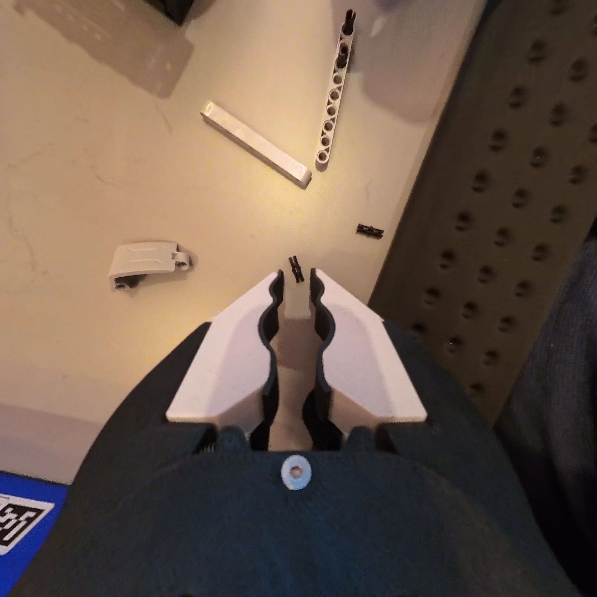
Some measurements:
i need the depth for the solid grey beam at (255, 147)
Report lengths in mm. Format: JSON
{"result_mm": 142}
Pixel (566, 244) is less than 80 mm from camera, true? Format: JSON
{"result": false}
What is the Euclidean distance between the small black pin at (297, 270) and the curved grey panel at (145, 263) in mm? Format: JSON
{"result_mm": 86}
Guess how far the curved grey panel at (145, 263) is from the lens. Report lengths in mm. Format: JSON
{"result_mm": 140}
In this picture, how far from the camera is the small black pin at (297, 270) in mm? Format: JSON
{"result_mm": 156}
Along the viewing direction, how far away is pixel (532, 145) in mm? Format: JSON
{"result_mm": 131}
